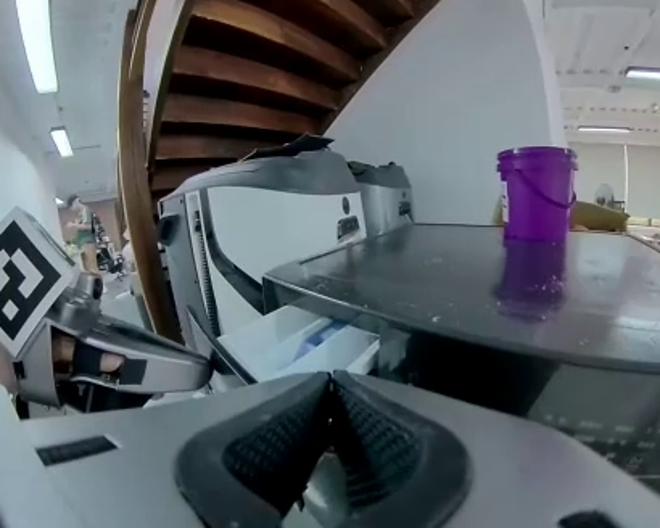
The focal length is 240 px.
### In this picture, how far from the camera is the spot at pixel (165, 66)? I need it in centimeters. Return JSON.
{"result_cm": 75.1}

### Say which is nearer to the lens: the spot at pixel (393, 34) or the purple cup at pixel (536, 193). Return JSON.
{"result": "purple cup at pixel (536, 193)"}

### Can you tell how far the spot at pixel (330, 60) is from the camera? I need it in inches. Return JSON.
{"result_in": 47.9}

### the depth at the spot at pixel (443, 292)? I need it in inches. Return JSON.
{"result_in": 8.7}

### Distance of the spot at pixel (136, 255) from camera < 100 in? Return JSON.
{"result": true}

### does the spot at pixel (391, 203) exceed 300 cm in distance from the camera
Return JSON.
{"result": false}

